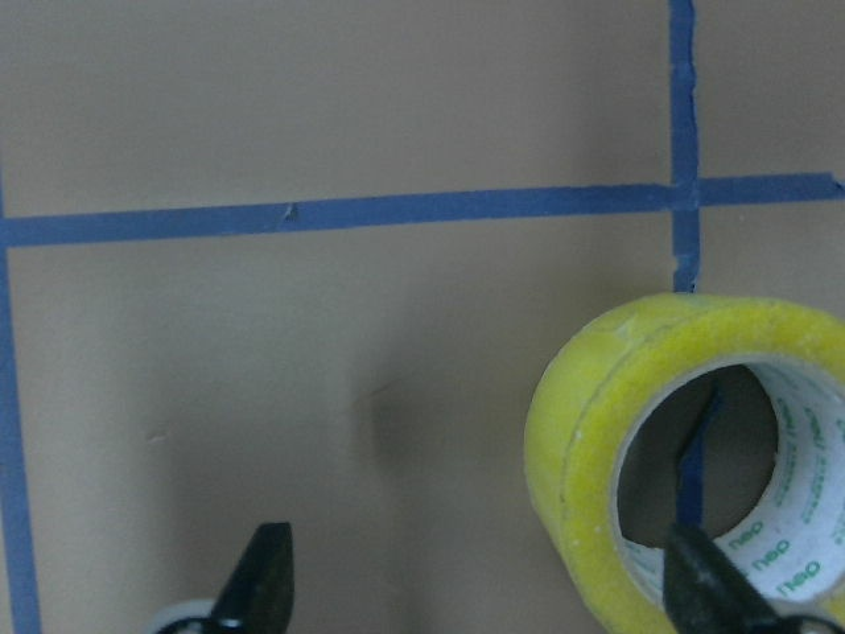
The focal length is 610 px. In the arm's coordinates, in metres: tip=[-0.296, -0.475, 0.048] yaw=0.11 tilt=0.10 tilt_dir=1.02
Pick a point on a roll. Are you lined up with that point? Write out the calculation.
Roll: pixel (658, 342)
Where the gripper would land: (451, 471)
Gap right in the image ≈ 0.057 m
Gap up in the image ≈ 0.048 m
Image right, in the arm's axes = (cos(yaw), sin(yaw)) = (cos(0.11), sin(0.11)) = (0.994, 0.110)
Image up, in the arm's axes = (-sin(yaw), cos(yaw)) = (-0.110, 0.994)
Move = gap right × image right + gap up × image up = 0.057 × (0.994, 0.110) + 0.048 × (-0.110, 0.994) = (0.051, 0.054) m
New position = tip + move = (-0.296, -0.475) + (0.051, 0.054) = (-0.245, -0.421) m
Length of the move = √(0.051² + 0.054²) = 0.074 m
Lined up (within 0.02 m)? 0.074 ≥ 0.02, so no
